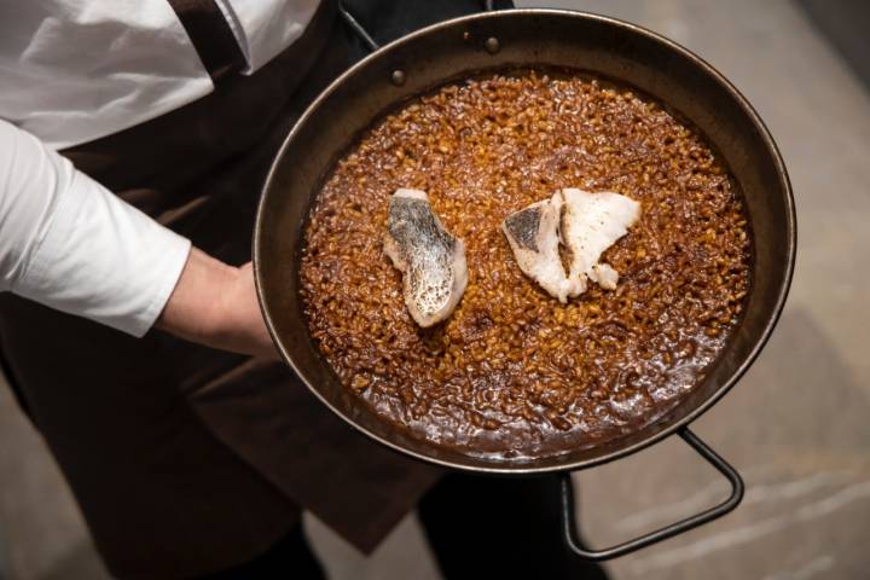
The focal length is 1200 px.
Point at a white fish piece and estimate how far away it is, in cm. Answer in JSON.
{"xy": [424, 257], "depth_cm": 78.7}
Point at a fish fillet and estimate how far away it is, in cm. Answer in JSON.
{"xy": [572, 233], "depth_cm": 78.9}
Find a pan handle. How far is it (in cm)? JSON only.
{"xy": [665, 531], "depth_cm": 77.4}
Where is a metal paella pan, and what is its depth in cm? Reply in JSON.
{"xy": [500, 53], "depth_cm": 85.2}
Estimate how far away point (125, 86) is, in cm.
83.1
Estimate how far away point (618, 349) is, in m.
0.785
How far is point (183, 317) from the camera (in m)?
0.859
